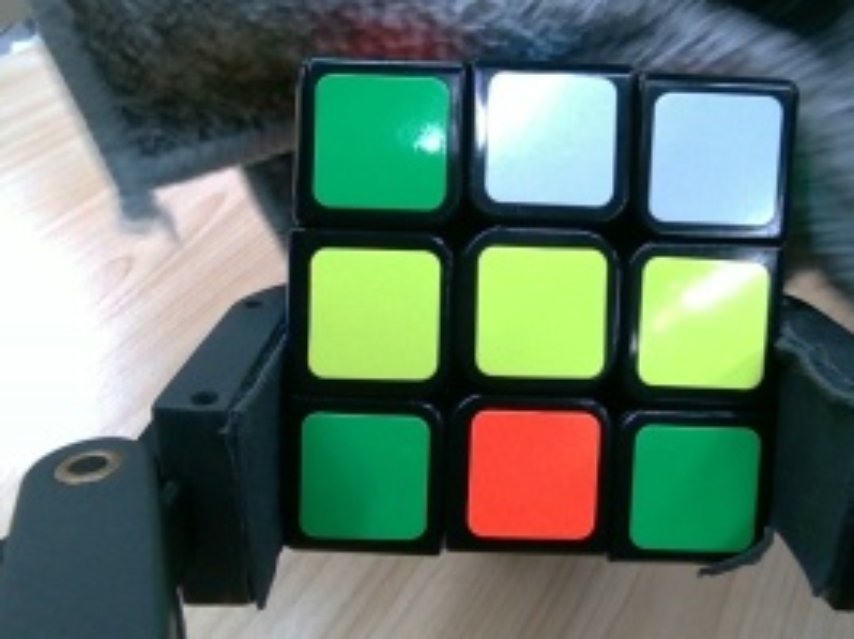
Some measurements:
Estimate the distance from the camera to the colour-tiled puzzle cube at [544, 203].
I'd estimate 82 mm.
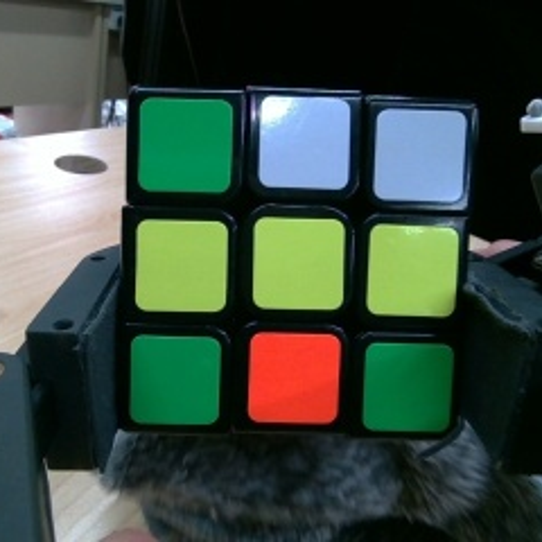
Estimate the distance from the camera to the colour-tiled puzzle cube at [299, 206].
I'd estimate 84 mm.
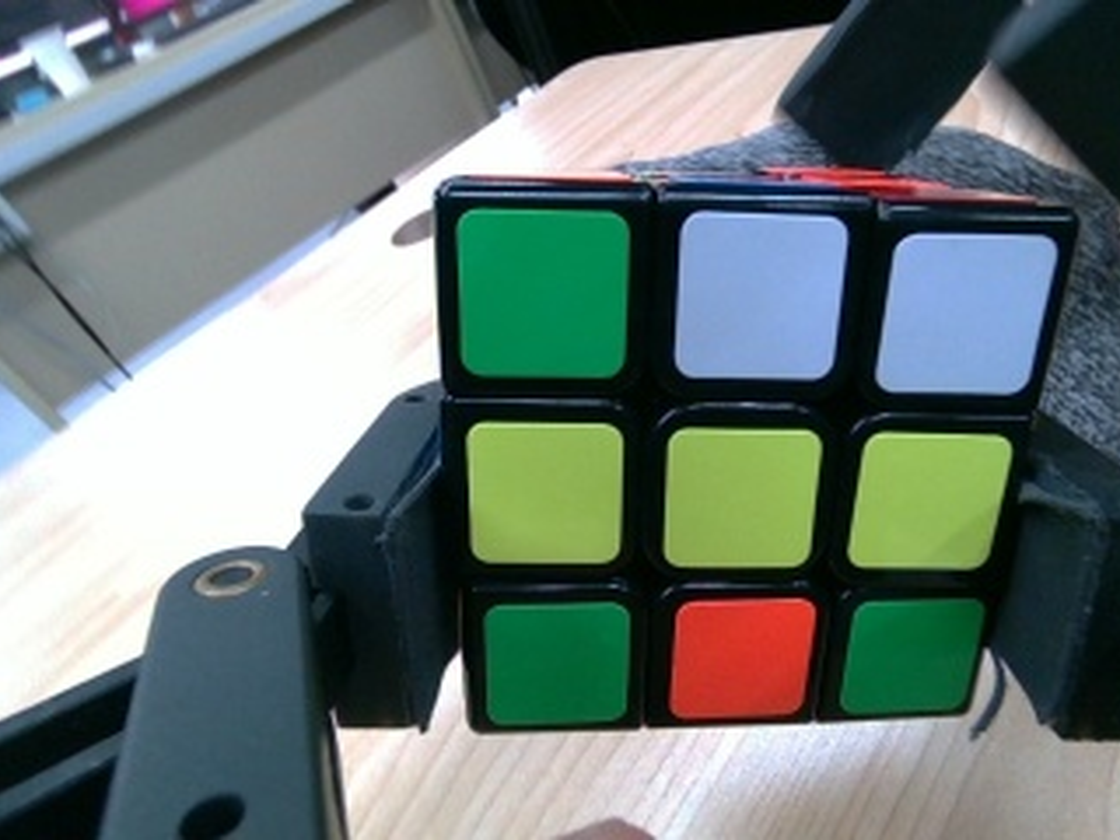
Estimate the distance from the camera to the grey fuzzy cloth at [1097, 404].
I'd estimate 161 mm.
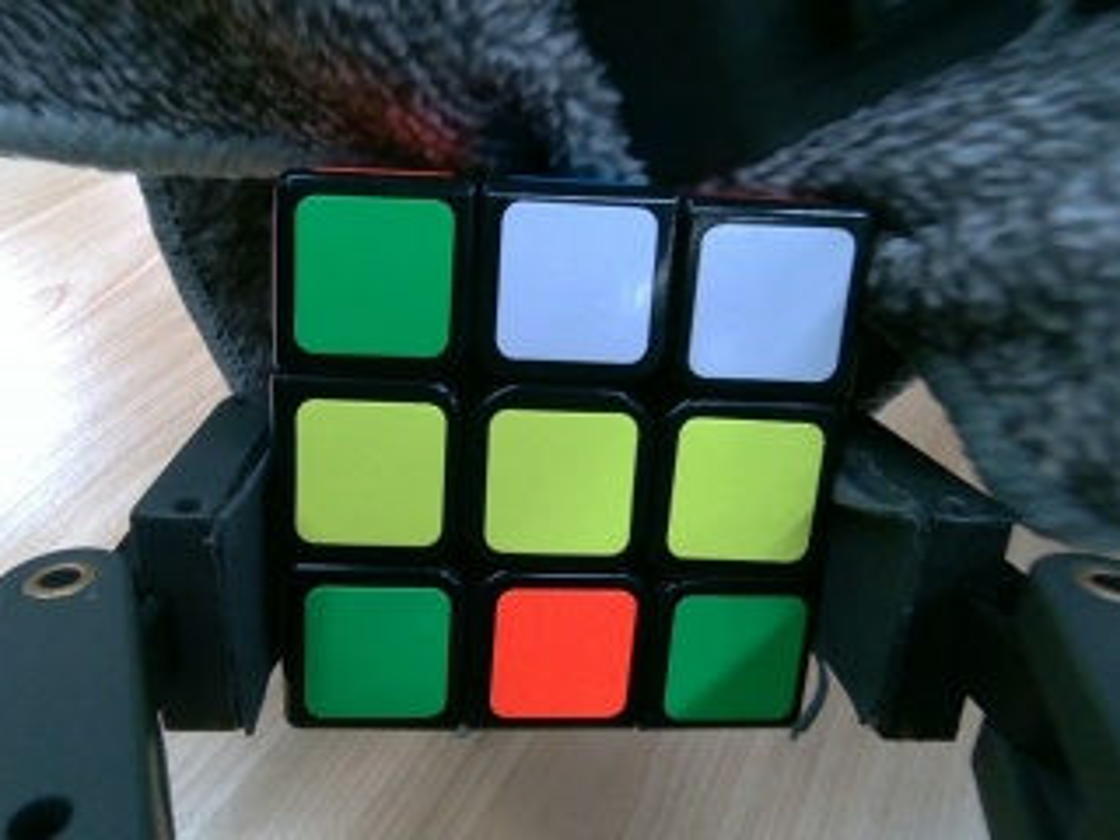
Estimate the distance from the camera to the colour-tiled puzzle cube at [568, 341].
I'd estimate 80 mm.
